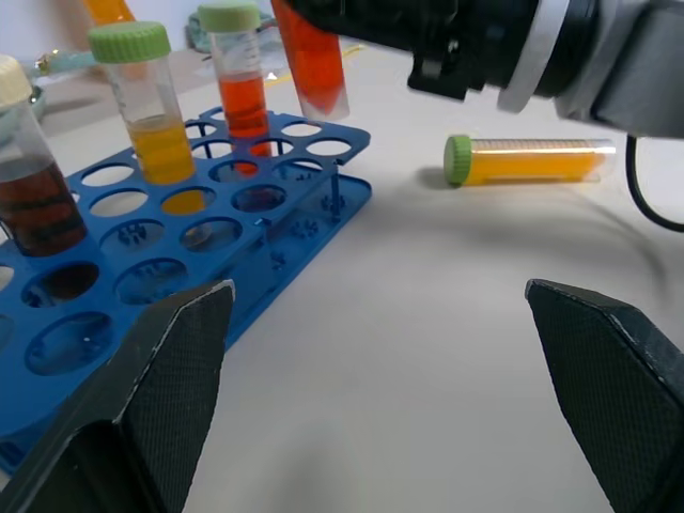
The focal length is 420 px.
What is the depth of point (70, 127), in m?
0.424
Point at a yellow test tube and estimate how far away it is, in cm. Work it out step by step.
Pixel: (529, 160)
Endpoints: (444, 161), (604, 161)
Span in the image = 604 - 444 = 160 px
Physical span ~ 11.5 cm
Depth = focal length * physical span / span in the image = 420 * 11.5 / 160 = 30.2 cm
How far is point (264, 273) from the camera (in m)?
0.216
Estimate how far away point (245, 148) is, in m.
0.275
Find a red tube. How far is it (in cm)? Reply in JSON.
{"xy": [241, 96], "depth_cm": 27.4}
